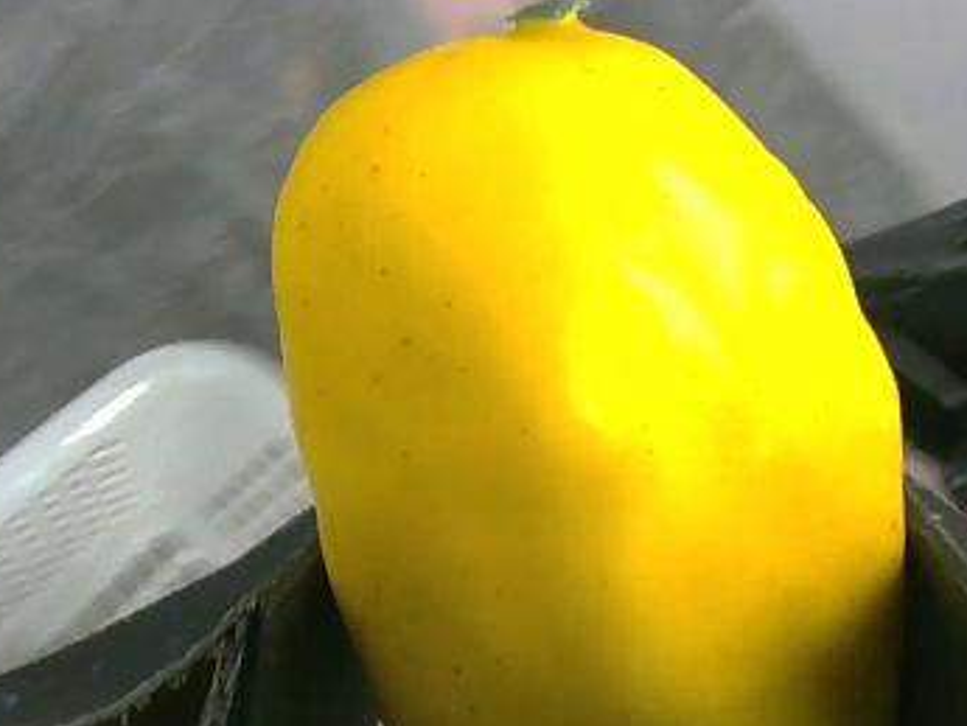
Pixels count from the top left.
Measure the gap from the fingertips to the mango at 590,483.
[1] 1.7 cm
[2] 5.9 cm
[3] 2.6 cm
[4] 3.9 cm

[2]

